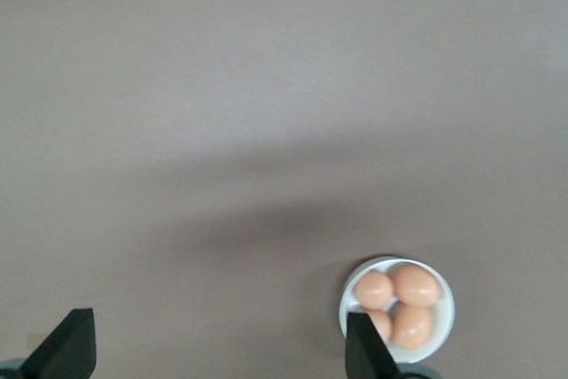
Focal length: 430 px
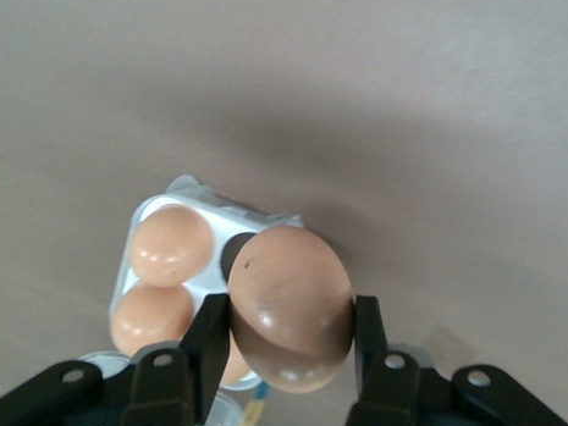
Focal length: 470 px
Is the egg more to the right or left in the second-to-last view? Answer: right
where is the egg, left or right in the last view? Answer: left
